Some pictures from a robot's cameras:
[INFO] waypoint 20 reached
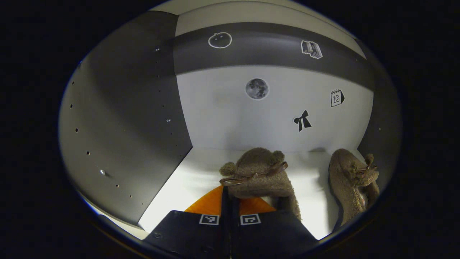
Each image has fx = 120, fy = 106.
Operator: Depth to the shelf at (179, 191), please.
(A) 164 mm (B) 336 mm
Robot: A
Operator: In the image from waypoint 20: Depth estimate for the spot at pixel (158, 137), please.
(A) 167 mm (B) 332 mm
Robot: A
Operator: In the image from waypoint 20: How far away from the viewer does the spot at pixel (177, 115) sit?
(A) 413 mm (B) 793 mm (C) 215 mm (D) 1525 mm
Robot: C
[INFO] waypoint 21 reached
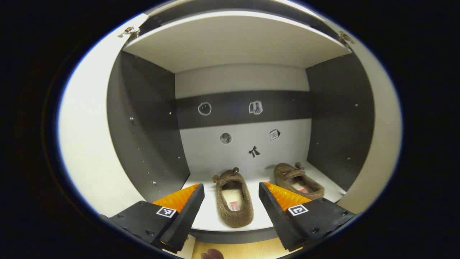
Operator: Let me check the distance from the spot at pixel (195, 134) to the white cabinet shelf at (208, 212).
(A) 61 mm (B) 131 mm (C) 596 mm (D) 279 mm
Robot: D
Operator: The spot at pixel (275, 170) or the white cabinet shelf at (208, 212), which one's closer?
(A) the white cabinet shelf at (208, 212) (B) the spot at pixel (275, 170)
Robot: A
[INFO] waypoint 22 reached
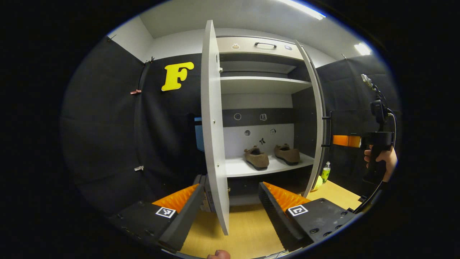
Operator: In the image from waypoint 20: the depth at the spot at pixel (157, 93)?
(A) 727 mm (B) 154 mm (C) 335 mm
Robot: B
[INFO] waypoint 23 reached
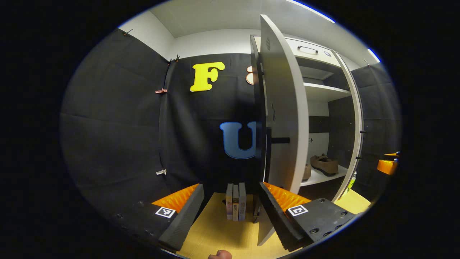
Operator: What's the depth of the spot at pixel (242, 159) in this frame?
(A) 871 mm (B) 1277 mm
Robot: A
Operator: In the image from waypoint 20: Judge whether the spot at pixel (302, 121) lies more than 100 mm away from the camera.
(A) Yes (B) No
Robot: A
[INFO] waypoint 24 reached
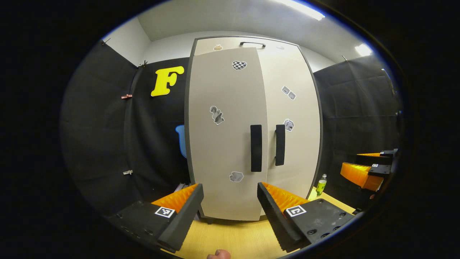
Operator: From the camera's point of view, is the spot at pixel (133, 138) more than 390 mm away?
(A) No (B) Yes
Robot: B
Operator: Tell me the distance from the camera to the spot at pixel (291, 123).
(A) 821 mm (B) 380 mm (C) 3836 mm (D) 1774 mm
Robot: B
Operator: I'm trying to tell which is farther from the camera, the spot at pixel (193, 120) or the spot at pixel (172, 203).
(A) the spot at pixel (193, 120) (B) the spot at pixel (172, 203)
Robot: A
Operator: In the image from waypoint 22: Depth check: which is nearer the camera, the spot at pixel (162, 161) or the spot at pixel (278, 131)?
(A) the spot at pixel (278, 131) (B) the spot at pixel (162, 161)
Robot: A
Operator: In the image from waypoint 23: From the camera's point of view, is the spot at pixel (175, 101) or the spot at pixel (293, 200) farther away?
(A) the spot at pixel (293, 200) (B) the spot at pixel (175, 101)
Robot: B
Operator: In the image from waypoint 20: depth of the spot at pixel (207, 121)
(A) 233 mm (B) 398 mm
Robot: A
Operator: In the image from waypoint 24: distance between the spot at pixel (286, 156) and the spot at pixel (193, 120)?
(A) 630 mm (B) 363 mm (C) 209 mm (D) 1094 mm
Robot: B
